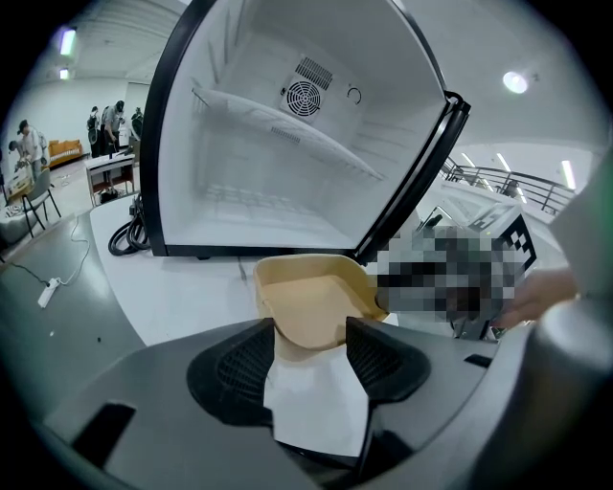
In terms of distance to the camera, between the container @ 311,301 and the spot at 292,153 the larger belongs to the spot at 292,153.
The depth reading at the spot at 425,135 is 0.202 metres.
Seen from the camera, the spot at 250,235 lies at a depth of 0.212 metres.
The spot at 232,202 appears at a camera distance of 0.258 metres.
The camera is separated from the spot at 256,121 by 0.239 metres.
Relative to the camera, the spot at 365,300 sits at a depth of 0.166 metres.
